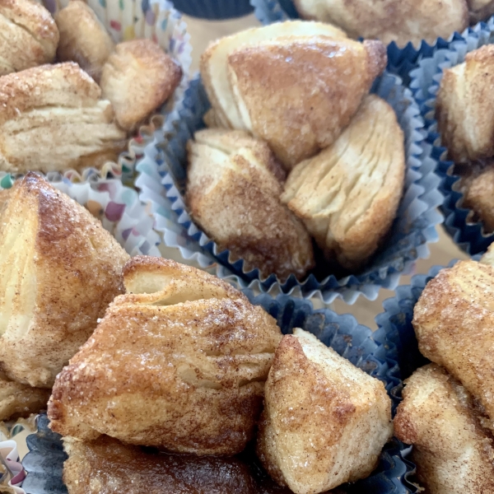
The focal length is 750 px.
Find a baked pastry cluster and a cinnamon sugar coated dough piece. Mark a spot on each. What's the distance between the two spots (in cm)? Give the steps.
Baked pastry cluster: at (297, 139), depth ≈ 16.7 cm
Cinnamon sugar coated dough piece: at (170, 365), depth ≈ 12.7 cm
Offset across the image ≈ 5.0 cm
Depth offset = 16.7 - 12.7 = 4.0 cm
Total distance = √(offset across the image² + depth offset²) = √(5.0² + 4.0²) = 6.4 cm
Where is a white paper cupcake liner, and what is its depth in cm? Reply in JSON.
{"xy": [217, 263], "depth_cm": 17.4}
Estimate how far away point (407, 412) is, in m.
0.133
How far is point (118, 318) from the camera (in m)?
0.126
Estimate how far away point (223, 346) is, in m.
0.131
